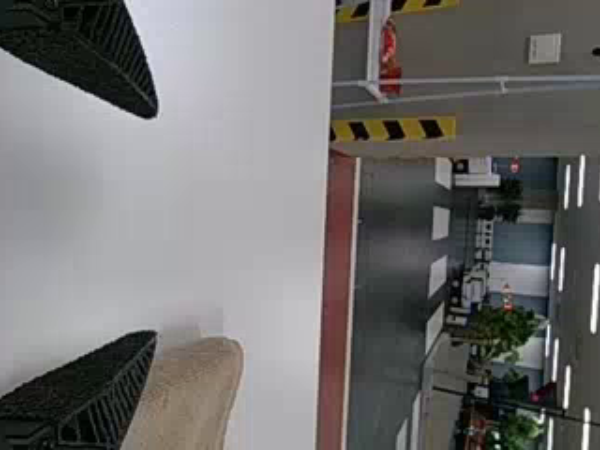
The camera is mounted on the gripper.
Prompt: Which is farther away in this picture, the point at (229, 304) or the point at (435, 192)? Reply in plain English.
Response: It's the point at (435, 192).

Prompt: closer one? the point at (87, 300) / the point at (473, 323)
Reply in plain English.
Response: The nearer one is the point at (87, 300).

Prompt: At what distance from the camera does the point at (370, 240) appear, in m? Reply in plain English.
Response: 3.63 m or so.

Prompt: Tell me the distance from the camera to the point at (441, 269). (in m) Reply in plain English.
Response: Its depth is about 7.51 m.

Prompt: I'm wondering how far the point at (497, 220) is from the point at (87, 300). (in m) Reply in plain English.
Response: Estimated: 12.48 m.

